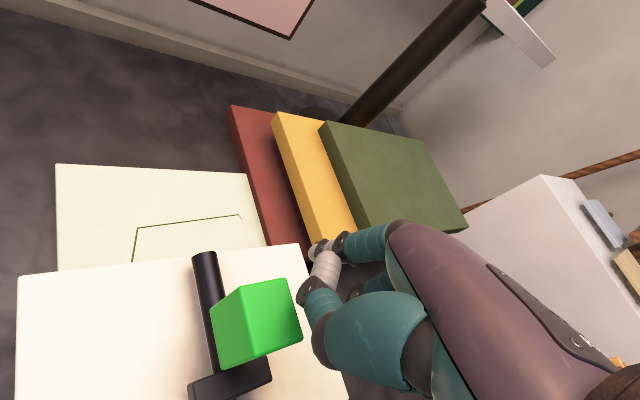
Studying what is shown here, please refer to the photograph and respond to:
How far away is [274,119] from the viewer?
46.9 centimetres

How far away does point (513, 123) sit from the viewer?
2192mm

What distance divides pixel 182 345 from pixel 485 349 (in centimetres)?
19.7

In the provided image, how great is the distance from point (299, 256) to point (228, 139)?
0.868ft

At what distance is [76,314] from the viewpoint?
185mm

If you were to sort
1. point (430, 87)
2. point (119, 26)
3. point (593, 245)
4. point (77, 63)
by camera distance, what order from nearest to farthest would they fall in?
point (77, 63) < point (593, 245) < point (119, 26) < point (430, 87)

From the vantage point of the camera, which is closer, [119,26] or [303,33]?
[119,26]

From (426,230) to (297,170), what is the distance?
31.6cm

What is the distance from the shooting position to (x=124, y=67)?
43.9cm

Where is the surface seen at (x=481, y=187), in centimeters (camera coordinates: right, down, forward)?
(120.6, -9.3, 235.5)

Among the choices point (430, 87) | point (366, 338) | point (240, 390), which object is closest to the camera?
point (366, 338)

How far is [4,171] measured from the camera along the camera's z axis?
0.980ft

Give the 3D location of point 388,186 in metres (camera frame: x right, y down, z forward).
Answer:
(0.106, -0.021, 0.487)

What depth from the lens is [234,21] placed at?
5.348 feet

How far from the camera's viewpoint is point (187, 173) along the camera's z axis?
397 mm

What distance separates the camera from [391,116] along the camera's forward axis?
9.323 ft

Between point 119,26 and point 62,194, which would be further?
point 119,26

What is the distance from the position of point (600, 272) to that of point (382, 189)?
103.7 centimetres

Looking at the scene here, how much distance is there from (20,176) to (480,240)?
55.76 inches

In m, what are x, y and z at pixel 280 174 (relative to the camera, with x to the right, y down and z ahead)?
(-0.060, -0.038, 0.475)

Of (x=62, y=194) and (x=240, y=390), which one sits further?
(x=62, y=194)

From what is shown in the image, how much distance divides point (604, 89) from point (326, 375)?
2415mm

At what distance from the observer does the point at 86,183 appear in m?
0.322
